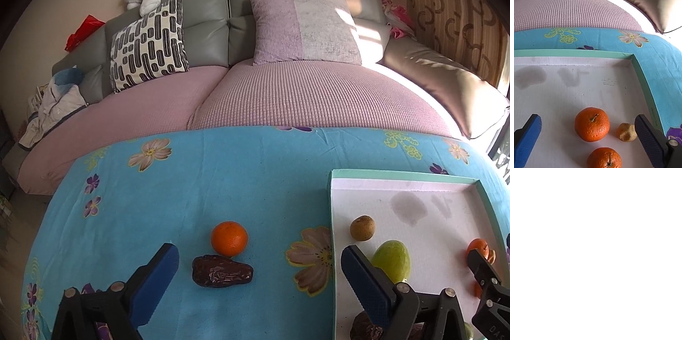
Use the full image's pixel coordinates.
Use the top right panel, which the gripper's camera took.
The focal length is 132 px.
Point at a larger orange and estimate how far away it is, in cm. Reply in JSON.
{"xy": [592, 124], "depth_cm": 12.9}
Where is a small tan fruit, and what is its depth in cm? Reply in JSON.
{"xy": [627, 131], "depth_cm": 13.6}
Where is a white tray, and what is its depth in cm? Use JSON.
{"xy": [566, 83], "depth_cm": 20.0}
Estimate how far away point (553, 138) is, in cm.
14.4
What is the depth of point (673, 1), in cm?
35.7
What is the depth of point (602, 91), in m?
0.195
